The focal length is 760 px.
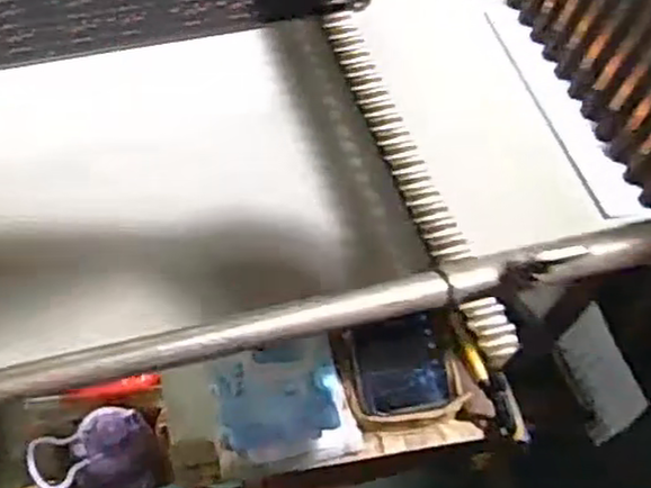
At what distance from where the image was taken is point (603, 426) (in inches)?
27.76

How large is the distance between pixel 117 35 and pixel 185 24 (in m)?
0.05

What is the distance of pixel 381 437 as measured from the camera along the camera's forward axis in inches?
27.80

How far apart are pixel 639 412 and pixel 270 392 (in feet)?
1.01

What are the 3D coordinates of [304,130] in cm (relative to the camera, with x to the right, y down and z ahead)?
(-1.8, -8.4, 56.4)

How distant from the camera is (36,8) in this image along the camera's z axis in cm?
51.7

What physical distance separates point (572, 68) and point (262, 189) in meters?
0.23

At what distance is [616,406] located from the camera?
695 millimetres

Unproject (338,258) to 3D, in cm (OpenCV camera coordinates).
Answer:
(0.6, 0.9, 49.4)

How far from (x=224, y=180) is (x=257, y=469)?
270 mm

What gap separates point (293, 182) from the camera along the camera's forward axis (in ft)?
1.78

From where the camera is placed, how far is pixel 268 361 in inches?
24.87

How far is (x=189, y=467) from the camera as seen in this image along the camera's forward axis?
686 millimetres

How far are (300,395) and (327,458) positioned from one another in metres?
0.08

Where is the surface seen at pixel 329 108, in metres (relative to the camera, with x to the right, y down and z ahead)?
(0.000, -0.102, 0.576)

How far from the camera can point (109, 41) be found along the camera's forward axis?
0.57 meters

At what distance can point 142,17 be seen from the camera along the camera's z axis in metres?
0.56
